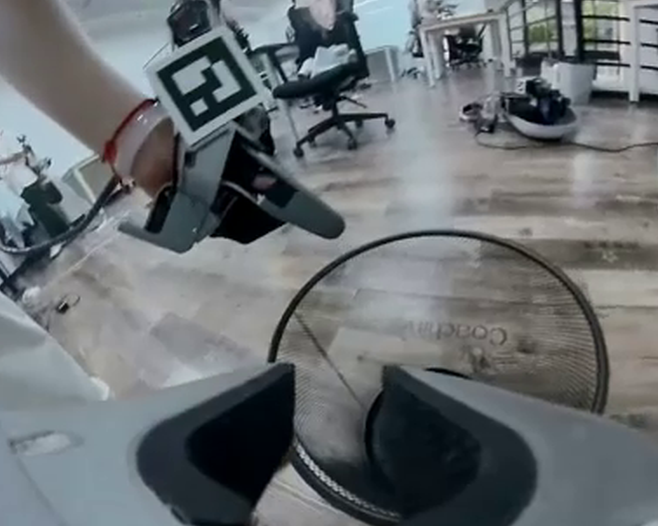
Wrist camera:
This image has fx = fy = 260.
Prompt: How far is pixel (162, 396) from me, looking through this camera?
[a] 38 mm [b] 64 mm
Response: b

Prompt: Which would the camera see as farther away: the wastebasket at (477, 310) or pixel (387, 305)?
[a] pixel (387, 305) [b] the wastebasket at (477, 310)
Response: a

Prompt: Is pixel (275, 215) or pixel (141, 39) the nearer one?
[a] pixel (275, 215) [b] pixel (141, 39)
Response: a

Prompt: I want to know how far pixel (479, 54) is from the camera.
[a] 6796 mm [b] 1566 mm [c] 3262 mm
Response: c

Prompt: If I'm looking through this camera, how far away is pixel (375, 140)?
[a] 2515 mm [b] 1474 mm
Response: b

